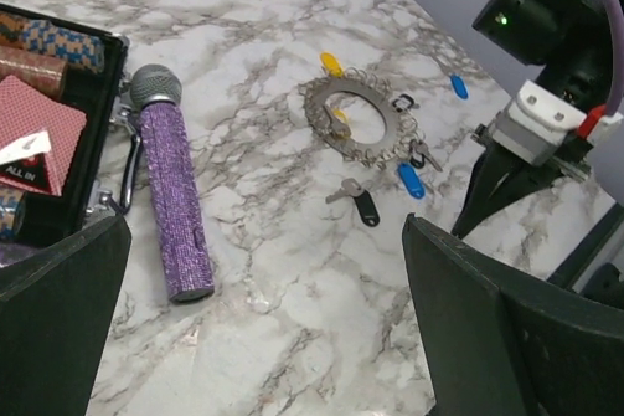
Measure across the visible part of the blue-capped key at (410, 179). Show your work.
Real span ≈ 4.9 cm
Opposite edges: (401, 163), (421, 198)
Span in the image = √((421 − 401)² + (198 − 163)²) = 40 px
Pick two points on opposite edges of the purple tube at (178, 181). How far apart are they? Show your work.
Real span ≈ 3.8 cm
Opposite edges: (150, 186), (194, 179)
Span in the image = √((194 − 150)² + (186 − 179)²) = 45 px
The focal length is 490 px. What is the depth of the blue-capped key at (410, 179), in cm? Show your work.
Distance from the camera = focal length × real span ÷ span in the image = 490 × 4.9 ÷ 40 = 60.0 cm
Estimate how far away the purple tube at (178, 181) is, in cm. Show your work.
Distance from the camera = focal length × real span ÷ span in the image = 490 × 3.8 ÷ 45 = 41.4 cm
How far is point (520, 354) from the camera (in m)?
0.08
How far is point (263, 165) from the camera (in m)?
0.51
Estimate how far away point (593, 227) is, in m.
0.67
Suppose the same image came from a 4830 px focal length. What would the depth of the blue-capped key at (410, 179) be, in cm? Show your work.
Distance from the camera = focal length × real span ÷ span in the image = 4830 × 4.9 ÷ 40 = 591.7 cm
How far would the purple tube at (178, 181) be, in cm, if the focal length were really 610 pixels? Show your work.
Distance from the camera = focal length × real span ÷ span in the image = 610 × 3.8 ÷ 45 = 51.5 cm
